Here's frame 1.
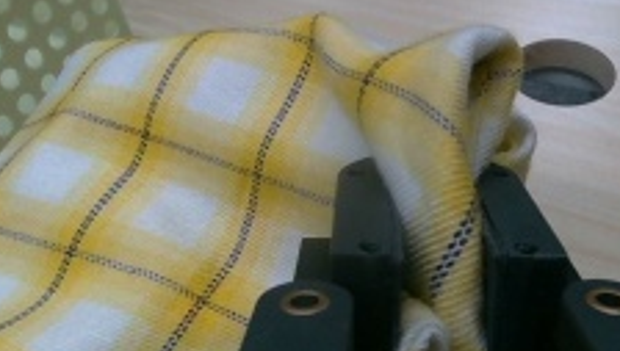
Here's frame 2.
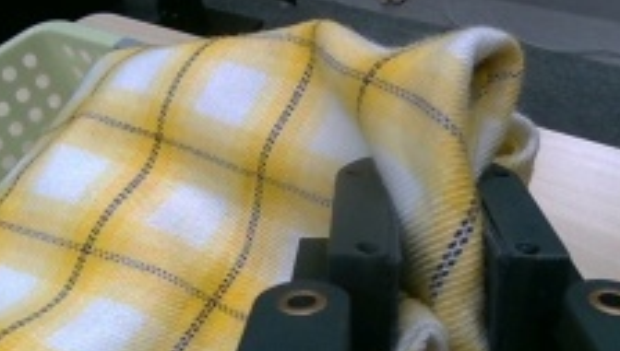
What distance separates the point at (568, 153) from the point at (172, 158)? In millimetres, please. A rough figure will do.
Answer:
279 mm.
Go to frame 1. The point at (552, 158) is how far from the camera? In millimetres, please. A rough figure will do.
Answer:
245 mm.
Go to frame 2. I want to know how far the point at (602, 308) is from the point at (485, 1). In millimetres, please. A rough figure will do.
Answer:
1837 mm.
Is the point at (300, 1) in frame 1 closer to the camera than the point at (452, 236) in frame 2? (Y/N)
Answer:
N.
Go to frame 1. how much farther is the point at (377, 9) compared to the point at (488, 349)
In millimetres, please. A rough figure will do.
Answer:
260 mm.
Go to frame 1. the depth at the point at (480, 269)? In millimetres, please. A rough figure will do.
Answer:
79 mm.
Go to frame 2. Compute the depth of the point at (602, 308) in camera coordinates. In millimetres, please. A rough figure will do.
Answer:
66 mm.
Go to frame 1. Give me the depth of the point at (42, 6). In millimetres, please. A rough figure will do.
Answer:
280 mm.
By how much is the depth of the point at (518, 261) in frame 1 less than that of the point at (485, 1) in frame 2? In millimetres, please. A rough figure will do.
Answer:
1681 mm.
